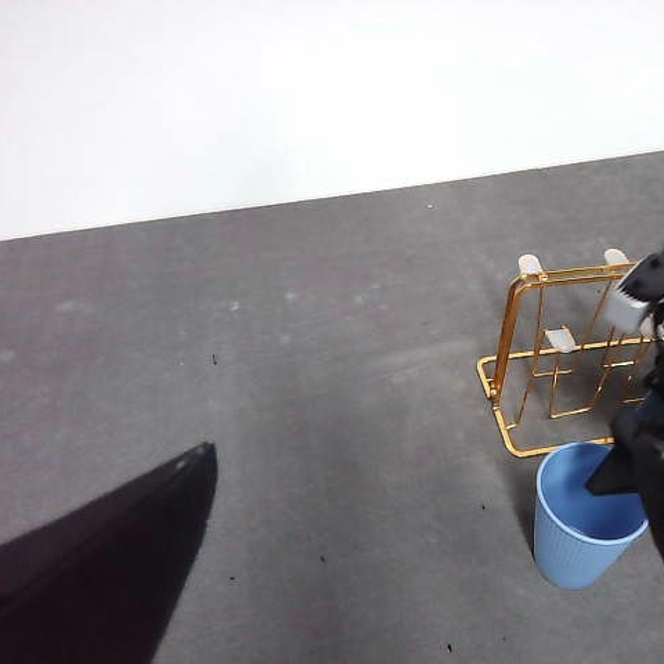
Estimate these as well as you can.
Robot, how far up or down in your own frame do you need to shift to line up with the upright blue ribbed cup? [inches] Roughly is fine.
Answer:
It's 10 in down.
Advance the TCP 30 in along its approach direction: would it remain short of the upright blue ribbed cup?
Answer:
No
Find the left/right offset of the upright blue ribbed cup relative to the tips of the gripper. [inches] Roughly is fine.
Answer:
5 in right, more or less.
